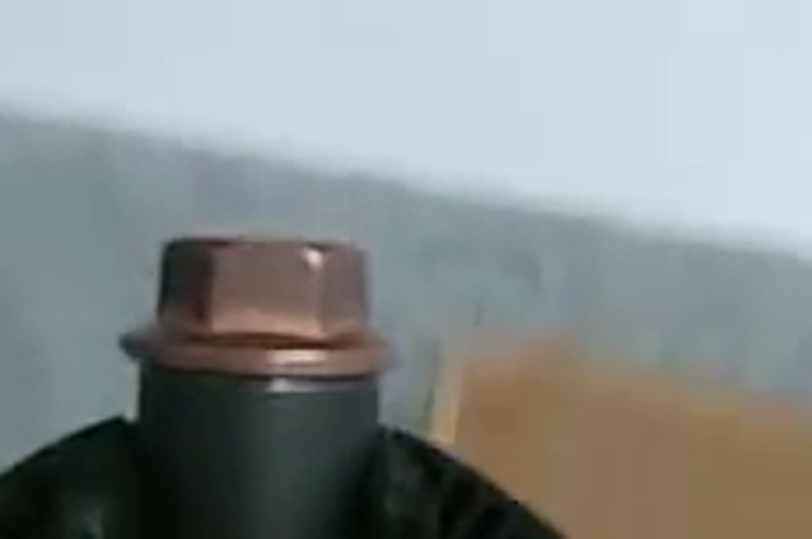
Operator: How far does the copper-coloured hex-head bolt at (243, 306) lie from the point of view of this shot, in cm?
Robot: 11 centimeters
